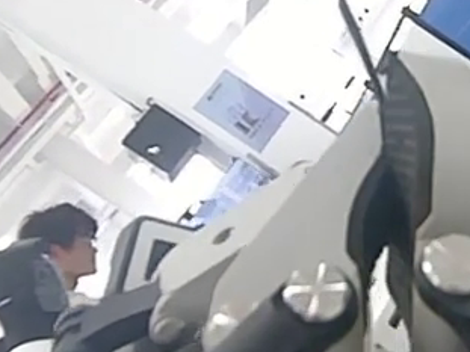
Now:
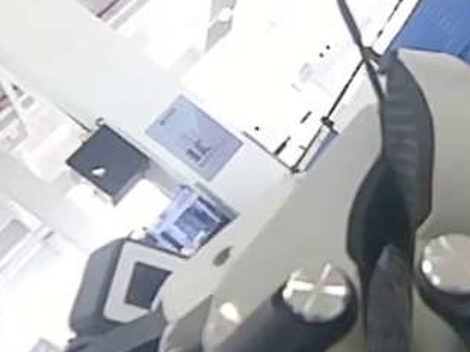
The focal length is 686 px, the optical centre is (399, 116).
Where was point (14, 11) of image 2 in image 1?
out of view
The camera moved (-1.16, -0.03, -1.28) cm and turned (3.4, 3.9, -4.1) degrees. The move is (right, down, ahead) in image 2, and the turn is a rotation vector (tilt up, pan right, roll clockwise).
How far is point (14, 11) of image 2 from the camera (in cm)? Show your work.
Match in image 1: out of view, so can't triangulate
Depth by eye ≈ 578.4 cm
